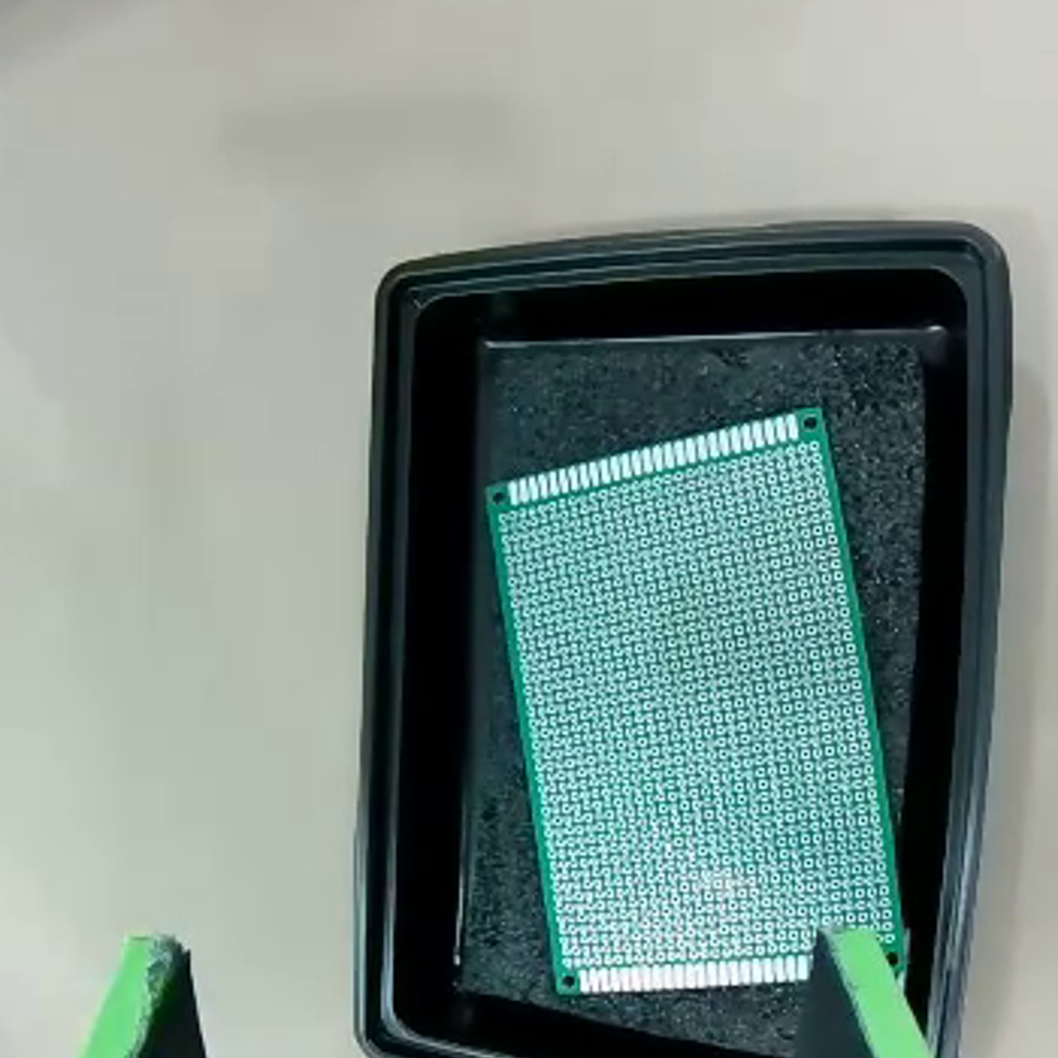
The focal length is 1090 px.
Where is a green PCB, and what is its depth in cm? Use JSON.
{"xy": [678, 587], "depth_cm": 23.0}
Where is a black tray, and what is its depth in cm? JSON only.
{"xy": [926, 285], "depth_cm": 19.6}
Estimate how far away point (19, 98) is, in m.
0.34
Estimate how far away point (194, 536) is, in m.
0.30
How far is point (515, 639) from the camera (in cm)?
24.7
